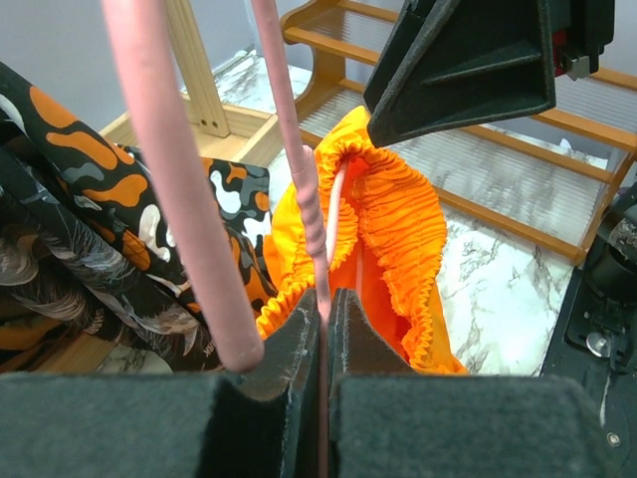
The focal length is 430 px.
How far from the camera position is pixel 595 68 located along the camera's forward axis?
164 mm

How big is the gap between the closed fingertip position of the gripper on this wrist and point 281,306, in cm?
4.5

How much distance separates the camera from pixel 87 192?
248 mm

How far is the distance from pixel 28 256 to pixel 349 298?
0.633ft

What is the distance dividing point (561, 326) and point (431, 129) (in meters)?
0.372

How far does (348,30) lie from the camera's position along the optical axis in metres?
0.679

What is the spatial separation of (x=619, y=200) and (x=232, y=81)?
70.6 cm

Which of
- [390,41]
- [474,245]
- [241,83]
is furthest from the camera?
[241,83]

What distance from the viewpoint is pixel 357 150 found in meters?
0.194

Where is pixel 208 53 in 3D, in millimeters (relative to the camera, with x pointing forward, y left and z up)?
(877, 217, 369)

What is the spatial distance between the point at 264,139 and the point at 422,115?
1.567 feet

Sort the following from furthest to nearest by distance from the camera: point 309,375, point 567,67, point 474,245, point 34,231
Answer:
point 474,245, point 34,231, point 567,67, point 309,375

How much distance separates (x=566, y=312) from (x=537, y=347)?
0.061m

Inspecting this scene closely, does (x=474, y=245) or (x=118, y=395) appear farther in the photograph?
(x=474, y=245)

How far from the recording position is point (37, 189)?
0.722 ft

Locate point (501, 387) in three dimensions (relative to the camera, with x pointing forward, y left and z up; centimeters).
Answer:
(3.2, -1.4, -1.1)

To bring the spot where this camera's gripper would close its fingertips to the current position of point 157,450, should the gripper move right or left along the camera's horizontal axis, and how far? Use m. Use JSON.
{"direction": "left", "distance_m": 0.016}

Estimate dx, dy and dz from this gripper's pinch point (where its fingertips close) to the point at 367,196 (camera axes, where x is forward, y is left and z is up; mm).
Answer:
(59, -19, 41)

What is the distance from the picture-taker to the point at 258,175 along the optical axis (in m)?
0.580

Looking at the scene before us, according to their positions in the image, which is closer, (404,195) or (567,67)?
(567,67)

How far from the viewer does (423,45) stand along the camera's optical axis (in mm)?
165

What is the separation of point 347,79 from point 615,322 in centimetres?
58.6

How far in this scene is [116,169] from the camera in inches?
10.41

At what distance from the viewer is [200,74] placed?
0.643m

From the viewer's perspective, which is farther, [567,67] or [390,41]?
[390,41]

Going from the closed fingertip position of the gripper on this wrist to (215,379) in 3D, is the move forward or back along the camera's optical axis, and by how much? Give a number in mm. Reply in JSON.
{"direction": "back", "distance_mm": 114}

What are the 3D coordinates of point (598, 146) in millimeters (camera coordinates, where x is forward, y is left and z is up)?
(637, -438, 144)
